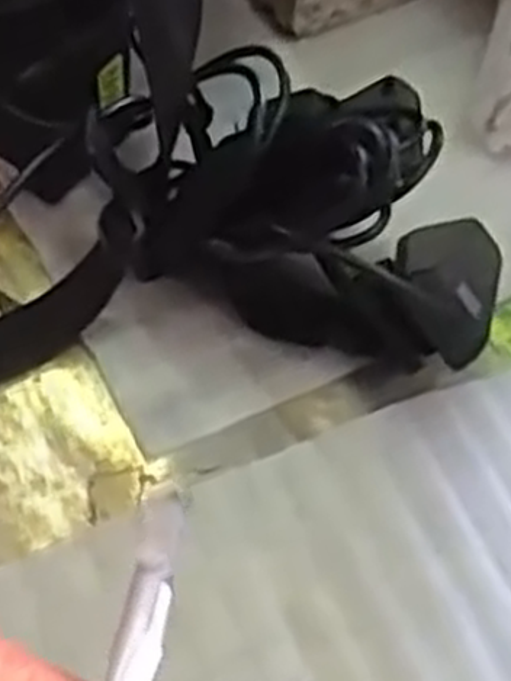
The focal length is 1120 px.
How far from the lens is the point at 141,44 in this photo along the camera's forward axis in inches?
14.00

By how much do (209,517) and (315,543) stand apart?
0.114ft

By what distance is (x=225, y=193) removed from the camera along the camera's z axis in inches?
13.86

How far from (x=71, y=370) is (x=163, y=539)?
0.07 meters

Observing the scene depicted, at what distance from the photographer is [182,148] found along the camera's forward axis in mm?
380

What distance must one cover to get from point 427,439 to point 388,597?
0.178 feet

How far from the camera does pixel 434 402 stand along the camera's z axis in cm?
38.2

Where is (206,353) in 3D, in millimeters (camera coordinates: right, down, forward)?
(-17, 5, 392)

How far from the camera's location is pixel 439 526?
0.36 m

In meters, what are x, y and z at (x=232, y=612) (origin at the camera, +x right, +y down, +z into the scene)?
(-0.007, 0.085, 0.351)

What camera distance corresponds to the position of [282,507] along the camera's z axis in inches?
14.39

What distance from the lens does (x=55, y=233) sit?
1.350 ft

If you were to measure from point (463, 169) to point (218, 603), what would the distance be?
0.19 m

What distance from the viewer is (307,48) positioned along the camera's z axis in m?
0.47

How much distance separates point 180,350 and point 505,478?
11.7 cm

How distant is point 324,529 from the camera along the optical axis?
0.36 meters

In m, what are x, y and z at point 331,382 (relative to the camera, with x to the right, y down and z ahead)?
(0.026, 0.015, 0.394)

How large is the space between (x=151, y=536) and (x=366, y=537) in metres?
0.07
